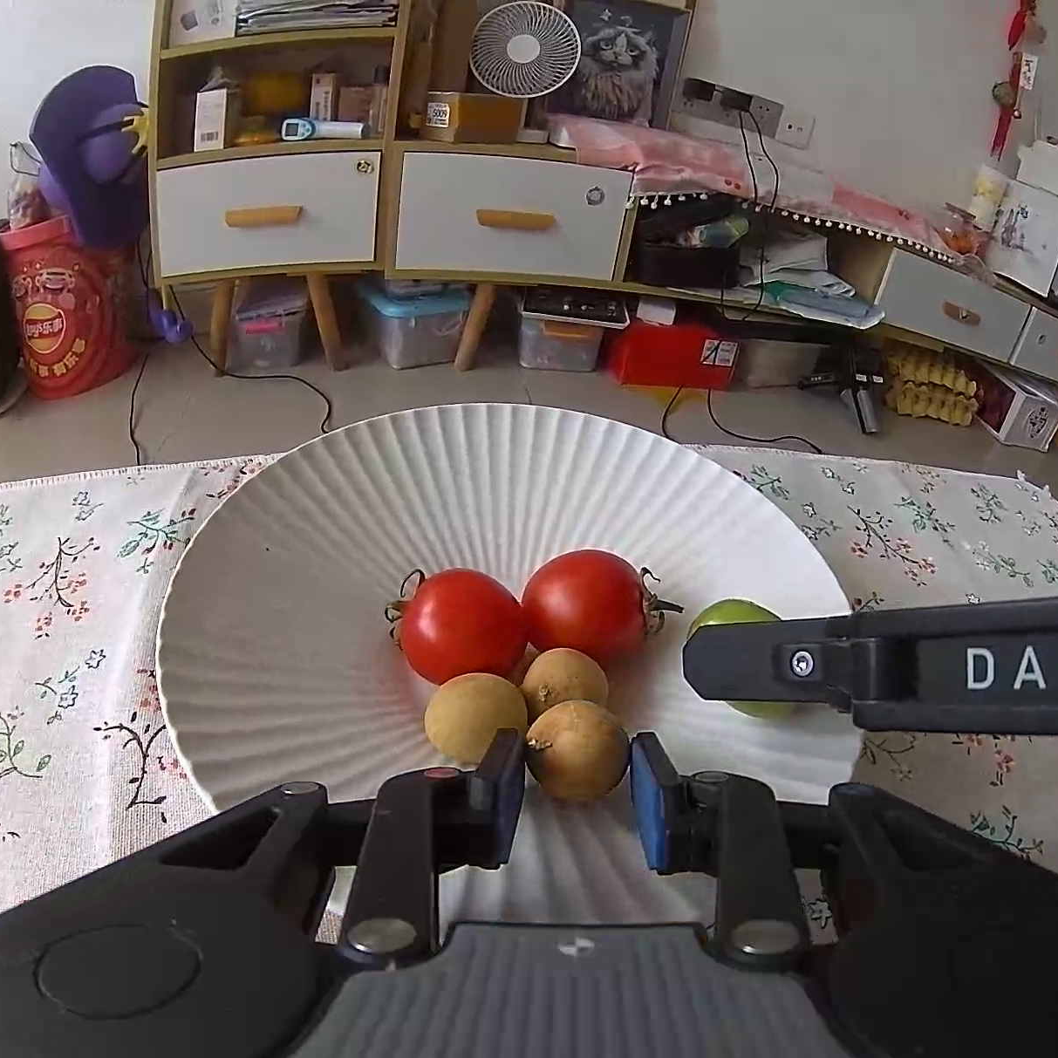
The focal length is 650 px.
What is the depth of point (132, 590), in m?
0.204
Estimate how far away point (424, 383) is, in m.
1.013
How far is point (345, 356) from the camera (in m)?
1.013
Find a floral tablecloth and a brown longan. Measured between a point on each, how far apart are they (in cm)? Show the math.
Floral tablecloth: pixel (28, 629), depth ≈ 18.4 cm
Brown longan: pixel (577, 751), depth ≈ 14.5 cm
Difference across the image ≈ 21.2 cm
Depth difference = 18.4 - 14.5 = 3.9 cm
Straight-line distance = √(difference across the image² + depth difference²) = √(21.2² + 3.9²) = 21.6 cm
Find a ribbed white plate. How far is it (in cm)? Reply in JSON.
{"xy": [263, 611], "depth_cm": 17.7}
